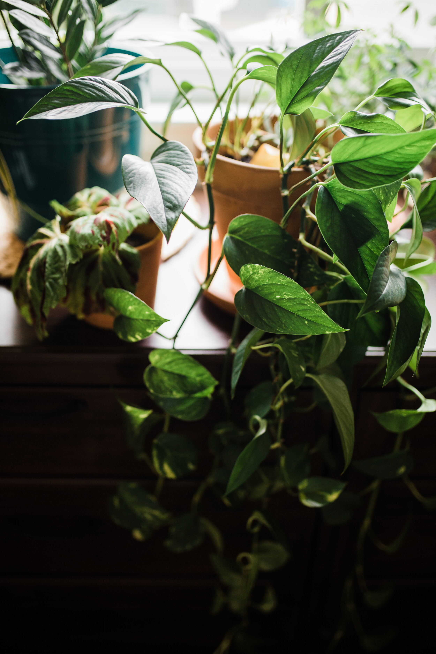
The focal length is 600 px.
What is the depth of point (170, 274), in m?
0.828
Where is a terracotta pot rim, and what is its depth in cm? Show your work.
Location: (233, 161)
Edges: (192, 138), (301, 170)
Span in the image = √((301 − 192)² + (170 − 138)²) = 114 px
True span ≈ 11.9 cm
Distance = focal length × true span ÷ span in the image = 600 × 11.9 ÷ 114 = 62.6 cm
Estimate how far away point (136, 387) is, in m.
0.731
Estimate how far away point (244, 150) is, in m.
0.757
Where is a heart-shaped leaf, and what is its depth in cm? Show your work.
Location: (82, 99)
Edges: (18, 121), (131, 91)
Span in the image = √((131 − 18)² + (121 − 91)²) = 117 px
True span ≈ 8.7 cm
Distance = focal length × true span ÷ span in the image = 600 × 8.7 ÷ 117 = 44.6 cm
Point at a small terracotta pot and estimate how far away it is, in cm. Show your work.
Location: (248, 190)
Edges: (192, 138), (299, 225)
Span in the image = √((299 − 192)² + (225 − 138)²) = 138 px
True span ≈ 14.7 cm
Distance = focal length × true span ÷ span in the image = 600 × 14.7 ÷ 138 = 63.9 cm
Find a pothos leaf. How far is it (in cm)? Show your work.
Location: (161, 182)
Edges: (163, 143), (166, 240)
Span in the image = √((166 − 163)² + (240 − 143)²) = 97 px
True span ≈ 7.3 cm
Distance = focal length × true span ÷ span in the image = 600 × 7.3 ÷ 97 = 45.2 cm
